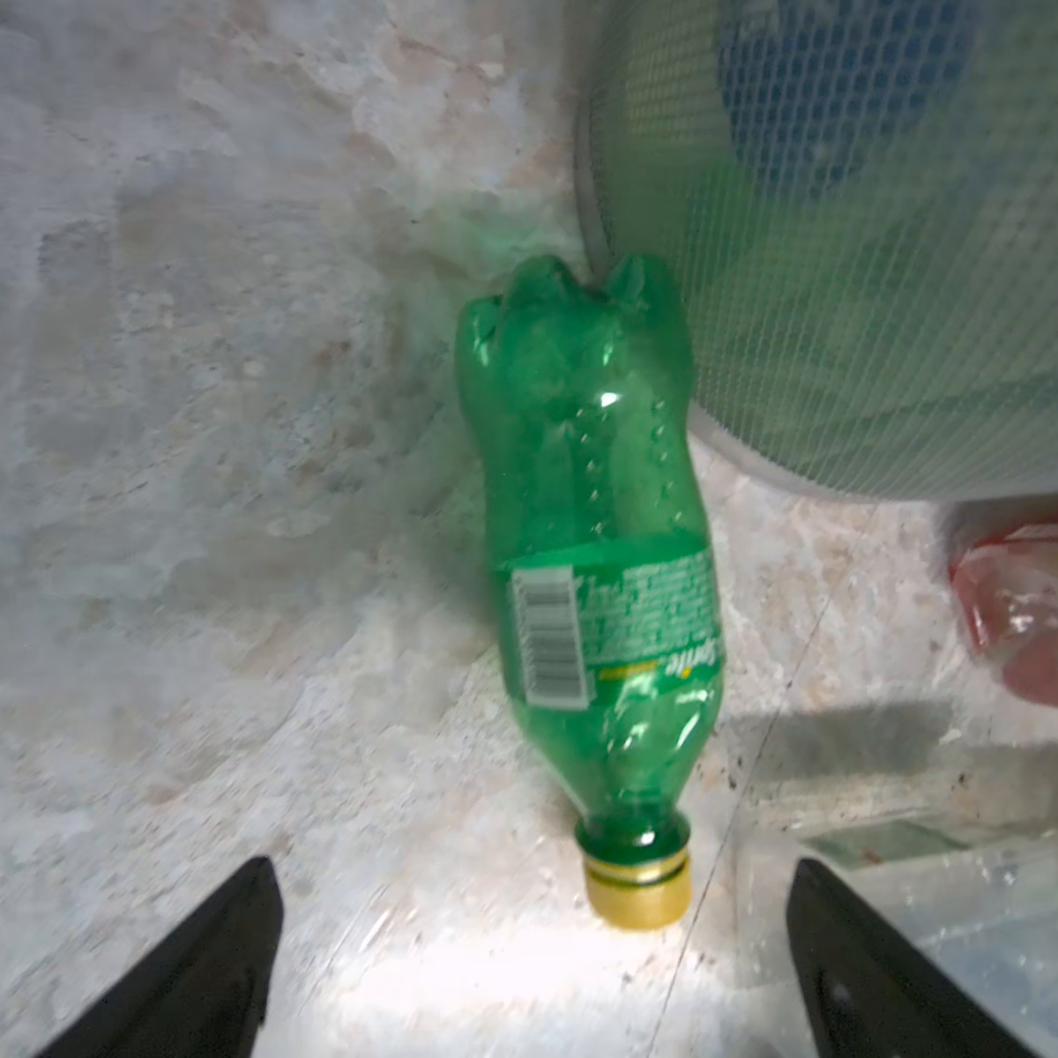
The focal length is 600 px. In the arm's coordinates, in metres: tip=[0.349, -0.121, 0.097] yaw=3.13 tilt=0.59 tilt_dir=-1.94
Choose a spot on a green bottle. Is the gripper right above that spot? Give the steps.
Green bottle: at (572, 361)
Where the gripper would land: (459, 749)
Error right in the picture ≈ 0.020 m
Error up in the picture ≈ 0.095 m
Picture right, in the arm's axes = (cos(yaw), sin(yaw)) = (cos(3.13), sin(3.13)) = (-1.000, 0.012)
Picture up, in the arm's axes = (-sin(yaw), cos(yaw)) = (-0.012, -1.000)
Move = error right × picture right + error up × picture up = 0.020 × (-1.000, 0.012) + 0.095 × (-0.012, -1.000) = (-0.021, -0.095) m
Goal = tip + move = (0.349, -0.121) + (-0.021, -0.095) = (0.328, -0.216) m
Length of the move = √((-0.021)² + (-0.095)²) = 0.097 m
Lined up (within 0.02 m)? 0.097 ≥ 0.02, so no
